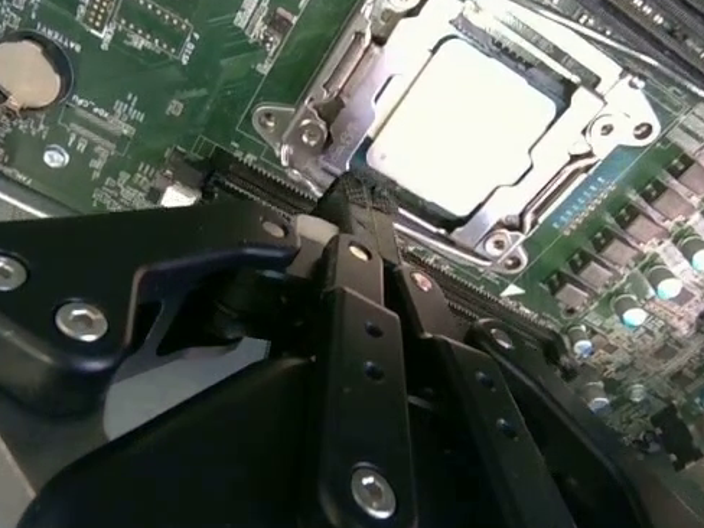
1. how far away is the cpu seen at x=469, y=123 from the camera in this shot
6.3in
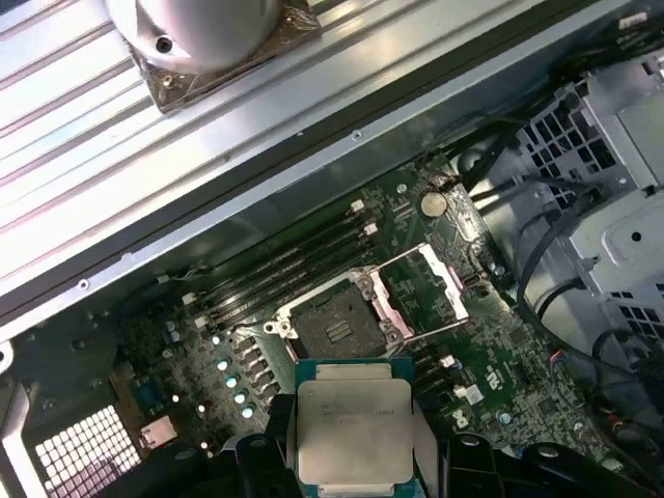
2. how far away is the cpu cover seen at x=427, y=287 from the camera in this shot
12.8in
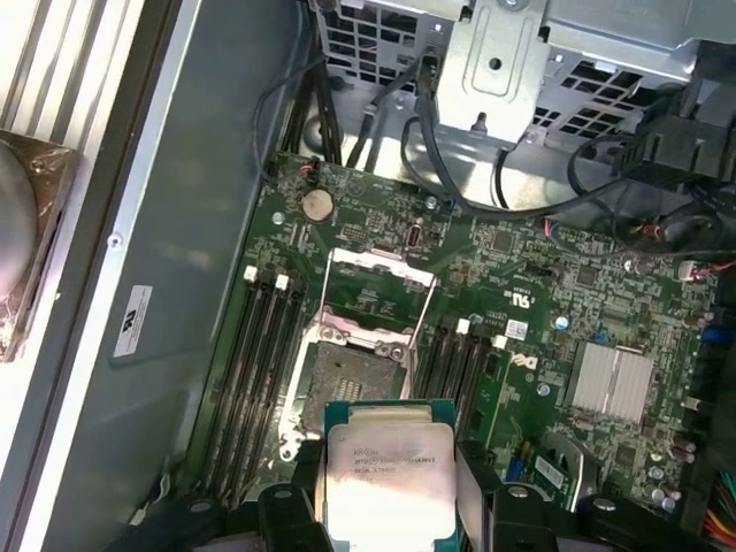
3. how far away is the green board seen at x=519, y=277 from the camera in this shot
11.7in
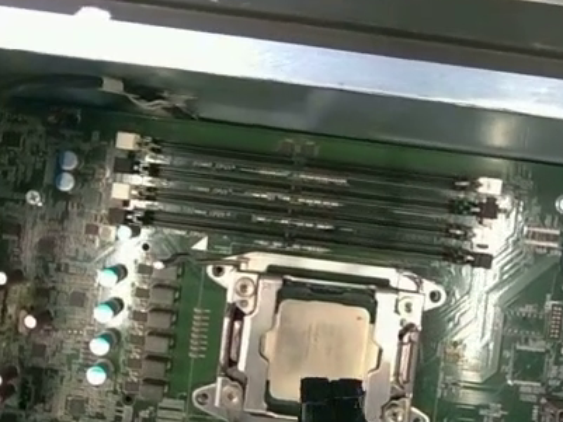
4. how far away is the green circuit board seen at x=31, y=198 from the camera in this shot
9.4in
